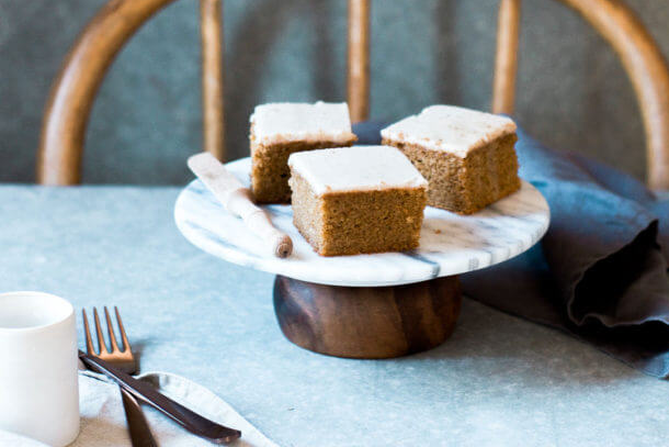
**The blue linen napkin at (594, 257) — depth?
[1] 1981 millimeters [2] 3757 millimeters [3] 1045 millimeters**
[3] 1045 millimeters

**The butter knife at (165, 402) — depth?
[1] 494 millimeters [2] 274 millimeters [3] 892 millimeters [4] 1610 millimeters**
[3] 892 millimeters

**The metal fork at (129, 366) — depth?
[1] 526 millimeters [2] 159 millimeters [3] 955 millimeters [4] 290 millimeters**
[3] 955 millimeters

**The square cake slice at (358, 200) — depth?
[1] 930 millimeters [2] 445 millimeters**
[1] 930 millimeters

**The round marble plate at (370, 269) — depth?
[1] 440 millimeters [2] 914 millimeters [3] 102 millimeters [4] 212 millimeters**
[2] 914 millimeters

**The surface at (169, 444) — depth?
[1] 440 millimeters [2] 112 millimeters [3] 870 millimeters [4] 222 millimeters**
[3] 870 millimeters

